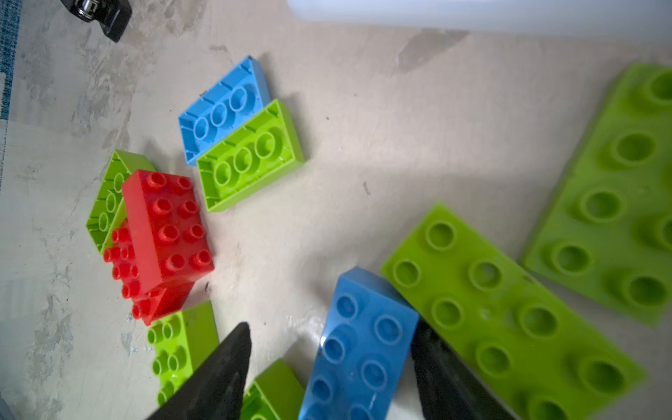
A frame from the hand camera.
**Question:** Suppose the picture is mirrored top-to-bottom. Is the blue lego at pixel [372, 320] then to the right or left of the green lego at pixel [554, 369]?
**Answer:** left

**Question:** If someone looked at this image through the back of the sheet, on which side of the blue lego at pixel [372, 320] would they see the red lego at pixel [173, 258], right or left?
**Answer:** right

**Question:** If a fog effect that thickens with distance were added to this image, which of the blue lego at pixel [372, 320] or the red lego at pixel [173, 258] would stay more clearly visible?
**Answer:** the blue lego

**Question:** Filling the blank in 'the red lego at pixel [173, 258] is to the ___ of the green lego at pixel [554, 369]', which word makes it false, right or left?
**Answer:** right

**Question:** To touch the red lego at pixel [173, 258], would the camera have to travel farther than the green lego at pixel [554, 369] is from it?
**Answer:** yes

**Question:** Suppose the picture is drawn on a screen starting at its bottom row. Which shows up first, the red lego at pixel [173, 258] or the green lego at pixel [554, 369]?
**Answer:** the green lego

